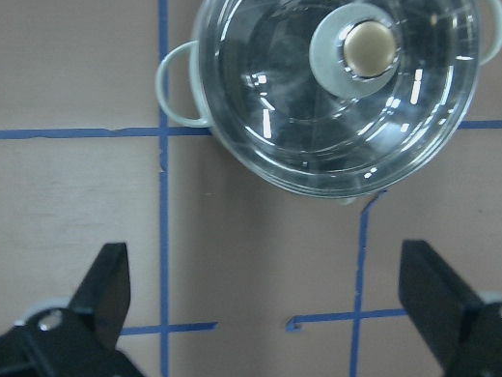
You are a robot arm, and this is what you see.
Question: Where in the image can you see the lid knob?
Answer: column 370, row 49

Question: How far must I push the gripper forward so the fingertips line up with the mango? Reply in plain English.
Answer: This image doesn't seem to have a mango in it.

